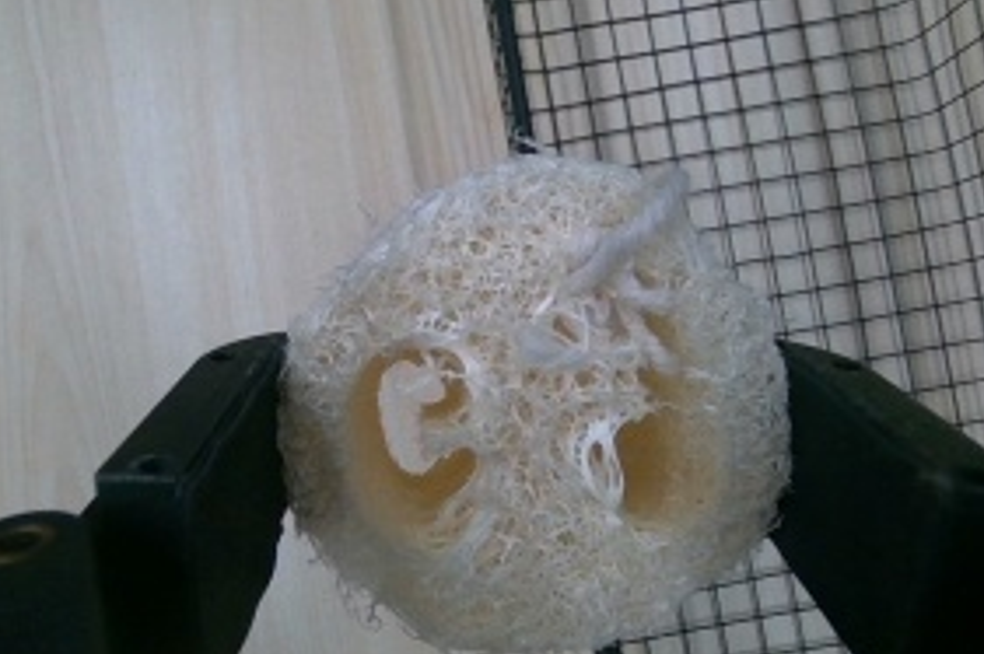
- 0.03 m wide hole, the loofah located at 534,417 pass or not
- no
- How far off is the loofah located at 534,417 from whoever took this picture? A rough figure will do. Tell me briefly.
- Roughly 0.07 m.
